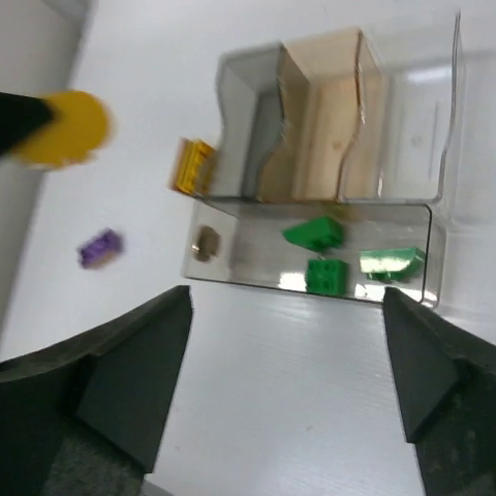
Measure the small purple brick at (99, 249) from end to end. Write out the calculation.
Physical size ~ 6.6 cm
Opposite edges: (79, 263), (120, 236)
Size in the image = sqrt((120 - 79)**2 + (263 - 236)**2) = 49 px
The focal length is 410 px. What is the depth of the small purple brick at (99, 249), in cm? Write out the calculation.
Depth = focal length * physical size / size in the image = 410 * 6.6 / 49 = 55.2 cm
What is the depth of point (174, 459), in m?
0.427
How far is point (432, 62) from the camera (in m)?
0.384
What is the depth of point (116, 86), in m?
0.632
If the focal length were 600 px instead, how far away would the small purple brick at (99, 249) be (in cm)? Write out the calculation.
Depth = focal length * physical size / size in the image = 600 * 6.6 / 49 = 80.8 cm
